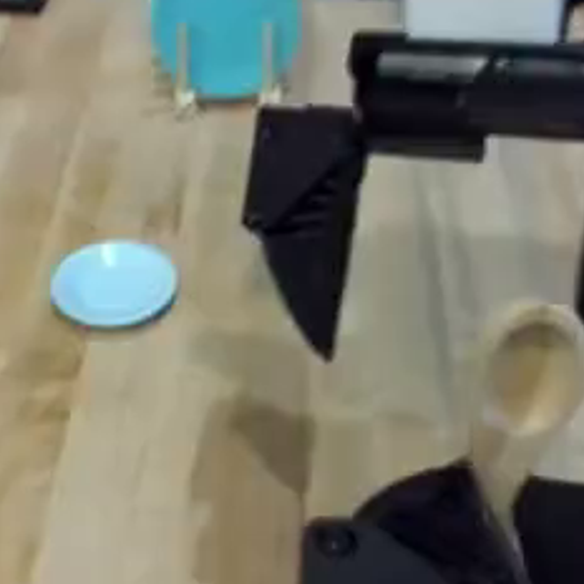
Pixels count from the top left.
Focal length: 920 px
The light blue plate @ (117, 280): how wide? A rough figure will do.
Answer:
8 centimeters, roughly.
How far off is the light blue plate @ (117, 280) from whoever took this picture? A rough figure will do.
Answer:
Roughly 60 centimeters.
